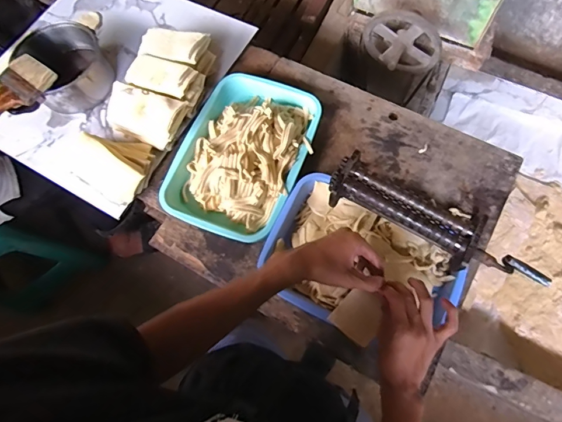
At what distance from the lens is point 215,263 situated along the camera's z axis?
716 millimetres

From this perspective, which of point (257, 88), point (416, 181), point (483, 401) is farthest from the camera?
point (483, 401)

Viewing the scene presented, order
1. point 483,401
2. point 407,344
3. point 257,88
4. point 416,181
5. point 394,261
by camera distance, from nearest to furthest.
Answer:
point 407,344
point 394,261
point 416,181
point 257,88
point 483,401

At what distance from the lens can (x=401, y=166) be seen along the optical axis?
0.728 metres

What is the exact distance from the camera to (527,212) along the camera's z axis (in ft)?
4.621

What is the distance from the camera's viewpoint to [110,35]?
0.915 metres

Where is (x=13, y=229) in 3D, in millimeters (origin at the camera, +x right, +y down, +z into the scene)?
(-758, 48, 1217)

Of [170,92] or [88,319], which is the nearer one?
[88,319]

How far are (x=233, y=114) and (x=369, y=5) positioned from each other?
1.861 ft

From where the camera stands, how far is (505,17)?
1642 millimetres

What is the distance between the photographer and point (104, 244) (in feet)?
4.970

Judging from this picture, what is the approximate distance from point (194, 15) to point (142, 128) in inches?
13.07

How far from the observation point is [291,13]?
53.67 inches

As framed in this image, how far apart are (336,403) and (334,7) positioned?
100.6 centimetres

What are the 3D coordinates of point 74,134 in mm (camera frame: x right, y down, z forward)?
(-414, -158, 837)

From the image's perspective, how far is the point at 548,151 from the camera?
1.534 metres

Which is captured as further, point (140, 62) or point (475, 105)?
point (475, 105)

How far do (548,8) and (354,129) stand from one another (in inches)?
55.52

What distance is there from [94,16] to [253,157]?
577mm

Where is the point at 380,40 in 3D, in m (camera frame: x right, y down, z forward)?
(0.275, -0.468, 1.041)

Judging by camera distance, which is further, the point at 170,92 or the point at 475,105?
the point at 475,105

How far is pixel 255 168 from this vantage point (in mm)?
693

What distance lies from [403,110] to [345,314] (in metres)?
0.414
